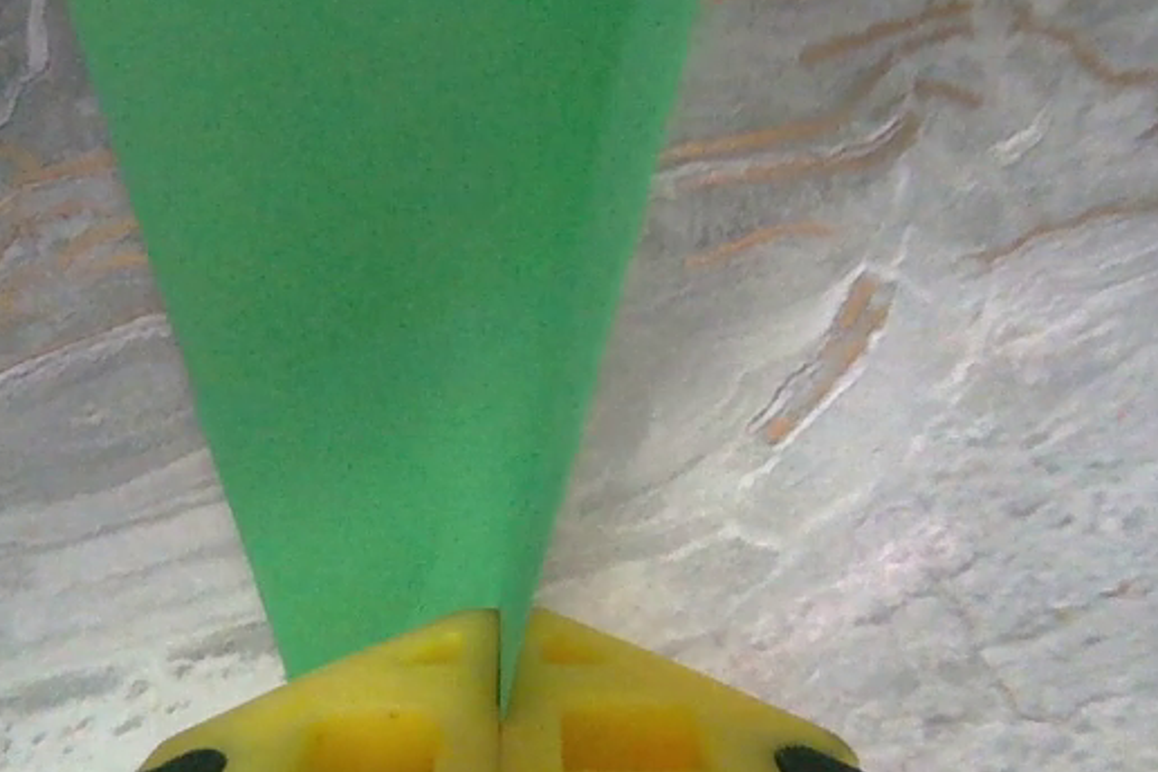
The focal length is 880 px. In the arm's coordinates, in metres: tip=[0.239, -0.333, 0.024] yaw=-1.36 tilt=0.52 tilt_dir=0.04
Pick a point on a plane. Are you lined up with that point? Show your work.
Plane: at (384, 194)
Going straight down, the gripper lands at: (488, 639)
Error right in the picture ≈ -0.013 m
Error up in the picture ≈ 0.051 m
Picture right, in the arm's axes = (cos(yaw), sin(yaw)) = (cos(-1.36), sin(-1.36)) = (0.209, -0.978)
Picture up, in the arm's axes = (-sin(yaw), cos(yaw)) = (0.978, 0.209)
Move = error right × picture right + error up × picture up = -0.013 × (0.209, -0.978) + 0.051 × (0.978, 0.209) = (0.047, 0.023) m
Target = tip + move = (0.239, -0.333) + (0.047, 0.023) = (0.286, -0.310) m
Distance to move = √(0.047² + 0.023²) = 0.052 m
Lined up (within 0.02 m)? 0.052 ≥ 0.02, so no
